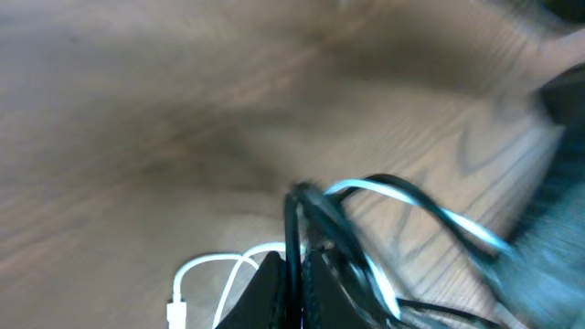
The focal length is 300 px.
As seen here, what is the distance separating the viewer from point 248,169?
30.6 centimetres

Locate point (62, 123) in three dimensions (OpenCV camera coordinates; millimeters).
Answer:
(-228, -40, 289)

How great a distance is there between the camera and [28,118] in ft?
0.94

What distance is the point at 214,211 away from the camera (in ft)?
0.96

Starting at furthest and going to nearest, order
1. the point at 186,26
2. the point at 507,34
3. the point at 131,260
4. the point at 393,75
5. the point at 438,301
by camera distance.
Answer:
the point at 507,34, the point at 393,75, the point at 186,26, the point at 438,301, the point at 131,260

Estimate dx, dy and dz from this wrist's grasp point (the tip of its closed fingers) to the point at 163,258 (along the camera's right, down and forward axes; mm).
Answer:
(-122, 54, 179)

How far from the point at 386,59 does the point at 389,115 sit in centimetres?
7.4

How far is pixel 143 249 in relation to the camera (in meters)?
0.27

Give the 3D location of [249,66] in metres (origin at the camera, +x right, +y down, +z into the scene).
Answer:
(-0.050, -0.111, 0.334)

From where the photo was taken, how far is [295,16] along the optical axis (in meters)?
0.36

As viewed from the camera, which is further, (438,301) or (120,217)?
(438,301)

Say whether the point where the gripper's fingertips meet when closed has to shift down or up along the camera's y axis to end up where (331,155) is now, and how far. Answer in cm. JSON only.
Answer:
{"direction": "up", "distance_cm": 4.3}

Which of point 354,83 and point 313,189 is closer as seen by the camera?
point 313,189

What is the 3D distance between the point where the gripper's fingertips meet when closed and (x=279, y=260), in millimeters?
9

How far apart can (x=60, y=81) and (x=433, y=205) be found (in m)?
0.41

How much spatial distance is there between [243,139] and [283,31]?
0.469 feet

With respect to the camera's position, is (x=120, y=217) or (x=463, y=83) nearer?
(x=120, y=217)

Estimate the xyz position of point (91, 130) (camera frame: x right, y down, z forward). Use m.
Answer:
(-0.201, -0.034, 0.291)

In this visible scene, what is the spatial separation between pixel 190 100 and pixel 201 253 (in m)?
0.16

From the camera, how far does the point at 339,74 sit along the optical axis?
0.35 metres

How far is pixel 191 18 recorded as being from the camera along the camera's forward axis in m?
0.34

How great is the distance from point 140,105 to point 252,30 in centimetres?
15.2

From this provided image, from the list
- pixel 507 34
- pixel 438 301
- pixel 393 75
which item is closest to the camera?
pixel 438 301

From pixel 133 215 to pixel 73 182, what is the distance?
0.07 metres

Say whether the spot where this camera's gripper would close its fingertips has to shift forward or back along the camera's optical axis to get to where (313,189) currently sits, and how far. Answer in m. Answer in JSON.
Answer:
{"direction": "forward", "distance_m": 0.212}

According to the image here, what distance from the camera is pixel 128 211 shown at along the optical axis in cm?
27.9

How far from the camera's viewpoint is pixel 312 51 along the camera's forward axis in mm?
351
